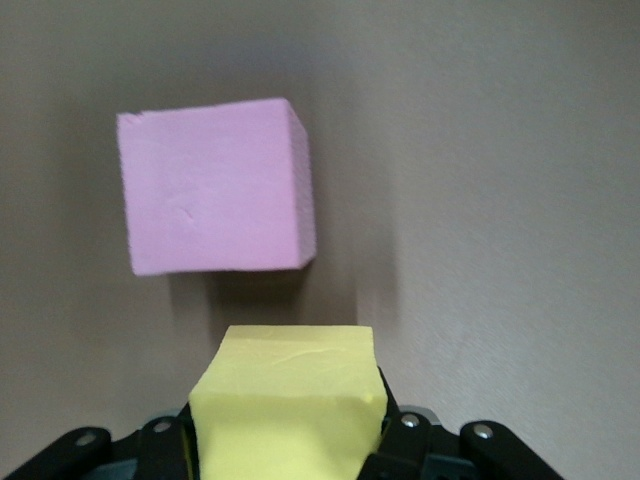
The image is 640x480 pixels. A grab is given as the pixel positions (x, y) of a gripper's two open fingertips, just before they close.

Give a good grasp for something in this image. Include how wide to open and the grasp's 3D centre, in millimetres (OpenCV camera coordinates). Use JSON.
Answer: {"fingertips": [[184, 103], [268, 285]], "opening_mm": 87, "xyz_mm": [-42, -21, 167]}

